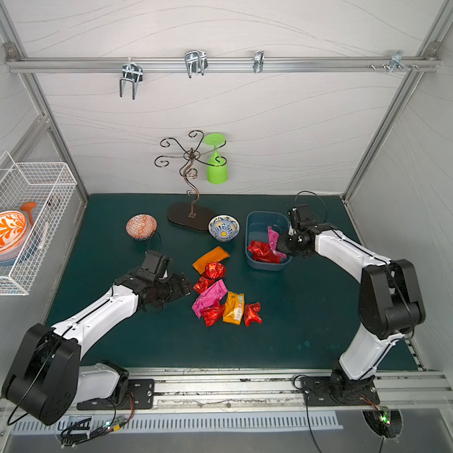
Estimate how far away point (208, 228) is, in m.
1.063
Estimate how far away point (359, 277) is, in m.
0.551
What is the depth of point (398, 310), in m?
0.500
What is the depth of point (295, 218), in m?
0.783
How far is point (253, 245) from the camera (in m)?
1.010
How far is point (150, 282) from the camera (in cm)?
67.4
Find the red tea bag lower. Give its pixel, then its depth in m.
(213, 314), 0.867 m
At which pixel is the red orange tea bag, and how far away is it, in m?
(214, 269), 0.968 m
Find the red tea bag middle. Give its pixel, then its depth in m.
(203, 282), 0.941 m
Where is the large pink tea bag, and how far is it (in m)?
(216, 292), 0.907 m
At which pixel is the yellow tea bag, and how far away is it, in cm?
(234, 307), 87.9 cm
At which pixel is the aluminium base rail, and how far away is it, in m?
(238, 390), 0.767 m
